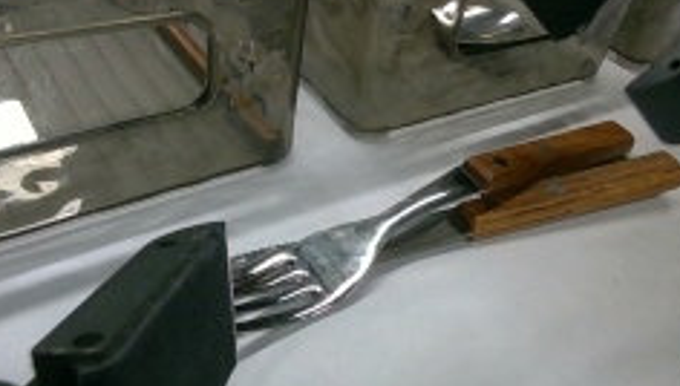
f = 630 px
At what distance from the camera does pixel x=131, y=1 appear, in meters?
0.158m

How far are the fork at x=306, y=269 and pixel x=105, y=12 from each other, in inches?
3.3in

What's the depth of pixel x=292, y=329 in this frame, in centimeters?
17.4cm

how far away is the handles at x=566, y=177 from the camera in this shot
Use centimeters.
22.2cm

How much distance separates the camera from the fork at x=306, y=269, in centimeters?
18.6cm

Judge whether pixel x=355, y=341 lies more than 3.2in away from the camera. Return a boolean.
True

